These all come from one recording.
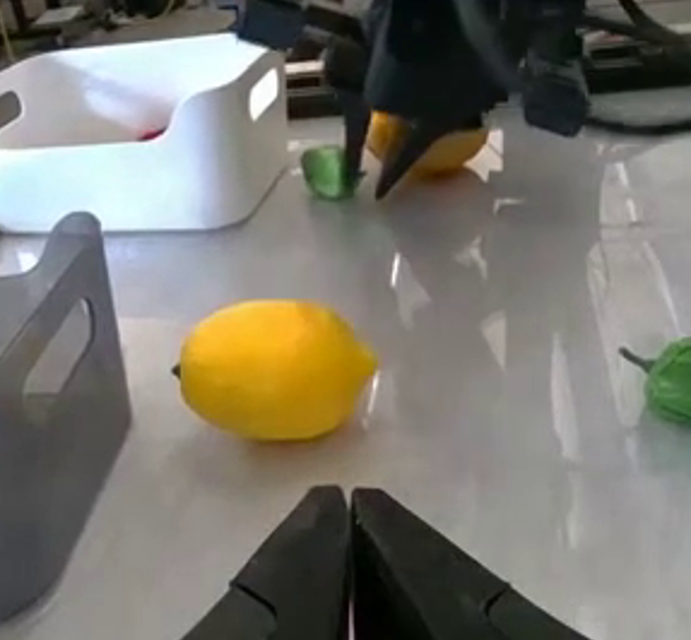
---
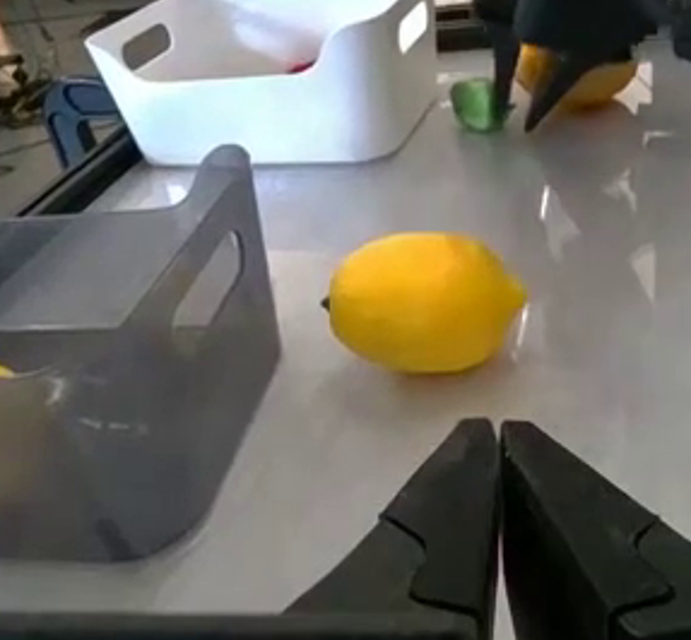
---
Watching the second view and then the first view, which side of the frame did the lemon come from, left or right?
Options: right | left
right

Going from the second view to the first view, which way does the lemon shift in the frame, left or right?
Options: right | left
left

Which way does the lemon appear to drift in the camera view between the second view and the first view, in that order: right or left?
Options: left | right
left

